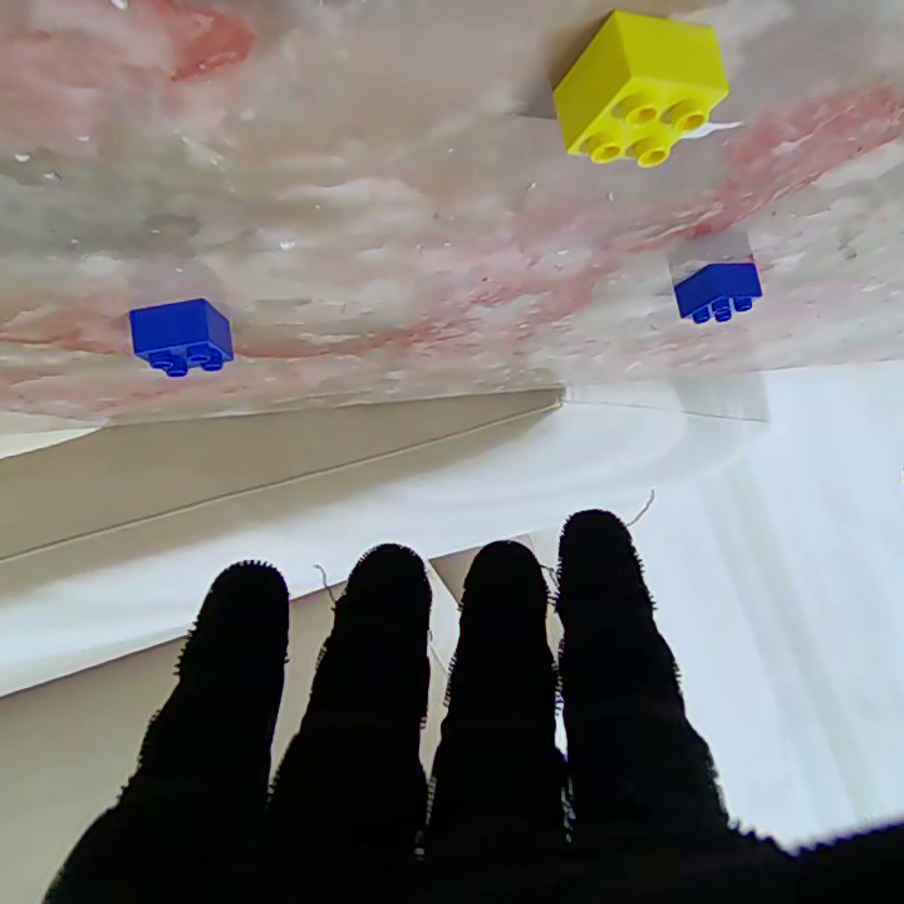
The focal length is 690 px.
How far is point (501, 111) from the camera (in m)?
0.198
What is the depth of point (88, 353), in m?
0.322
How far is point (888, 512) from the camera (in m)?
0.730
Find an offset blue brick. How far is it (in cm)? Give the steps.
Pixel: (720, 293)
Endpoints: (677, 299), (760, 286)
Size in the image = √((760 - 677)² + (299 - 286)²) = 84 px
Physical size ≈ 4.3 cm
Distance = focal length × physical size / size in the image = 690 × 4.3 / 84 = 35.3 cm
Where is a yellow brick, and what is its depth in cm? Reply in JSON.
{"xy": [642, 89], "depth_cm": 17.3}
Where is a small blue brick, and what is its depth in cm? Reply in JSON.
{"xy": [178, 330], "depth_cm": 28.4}
